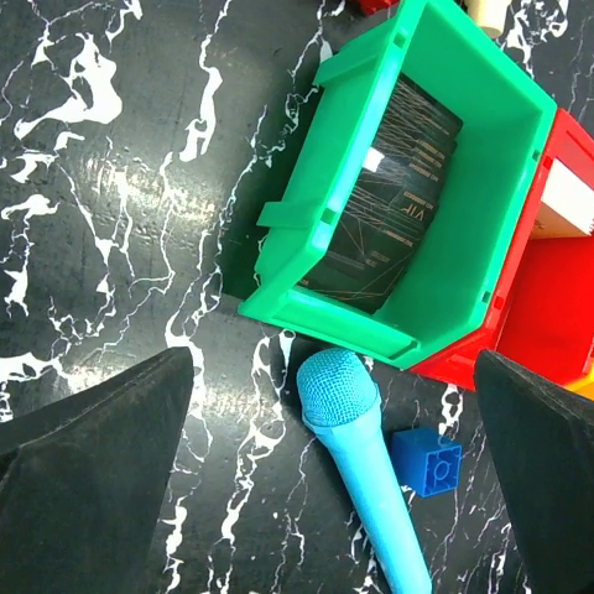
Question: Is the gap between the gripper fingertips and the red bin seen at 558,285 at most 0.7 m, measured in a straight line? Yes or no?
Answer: Yes.

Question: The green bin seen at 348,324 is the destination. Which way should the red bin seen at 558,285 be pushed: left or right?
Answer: left

